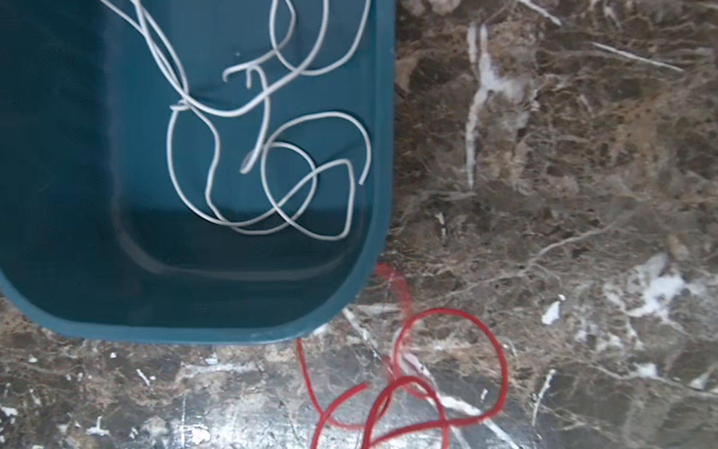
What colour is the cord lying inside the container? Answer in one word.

White

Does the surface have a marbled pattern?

Yes, it does

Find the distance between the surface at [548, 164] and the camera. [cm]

18.7

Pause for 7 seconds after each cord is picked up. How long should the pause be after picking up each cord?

The pause should be 7 seconds.

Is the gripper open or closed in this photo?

Can't tell, no gripper visible

